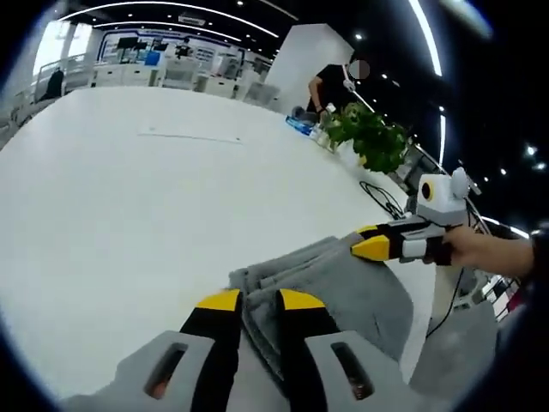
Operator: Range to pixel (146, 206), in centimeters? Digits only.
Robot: 17.1
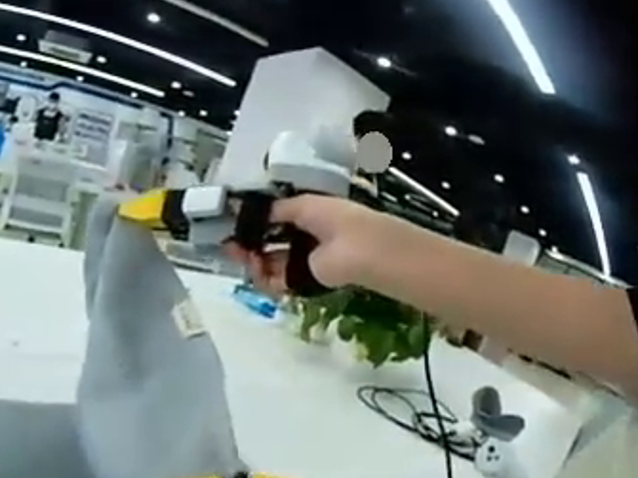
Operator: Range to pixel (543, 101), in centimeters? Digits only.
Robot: 316.5
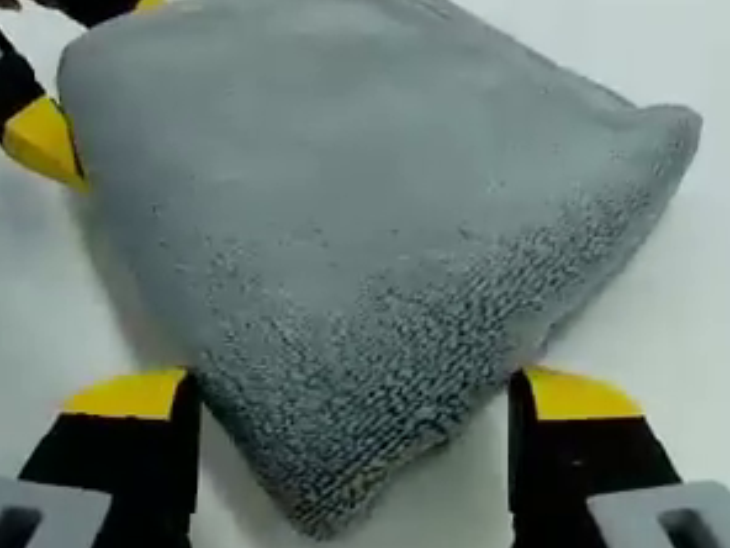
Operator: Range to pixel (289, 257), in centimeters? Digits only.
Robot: 12.1
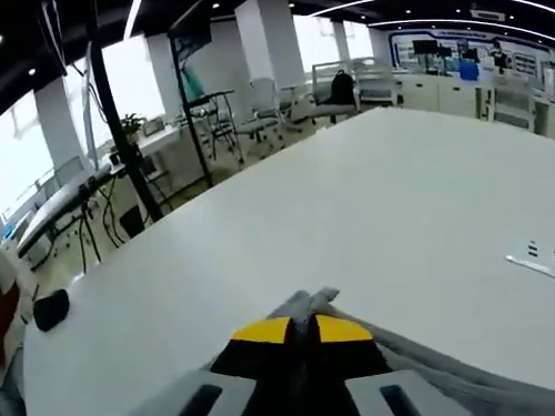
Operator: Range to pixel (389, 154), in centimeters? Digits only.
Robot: 38.1
